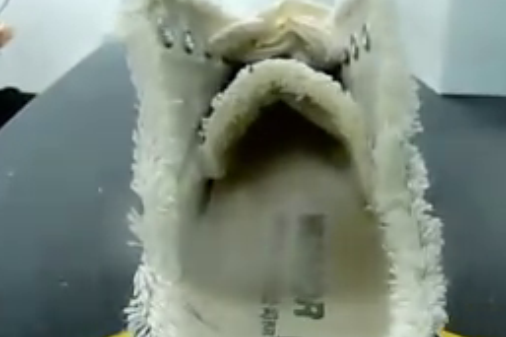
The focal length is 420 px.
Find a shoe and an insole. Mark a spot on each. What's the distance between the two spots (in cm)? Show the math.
Shoe: at (284, 310), depth ≈ 11.3 cm
Insole: at (284, 270), depth ≈ 12.6 cm
Offset across the image ≈ 0.9 cm
Depth offset = 12.6 − 11.3 = 1.3 cm
Total distance = √(offset across the image² + depth offset²) = √(0.9² + 1.3²) = 1.6 cm
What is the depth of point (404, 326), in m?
0.08
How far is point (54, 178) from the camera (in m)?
0.21
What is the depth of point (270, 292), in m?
0.12
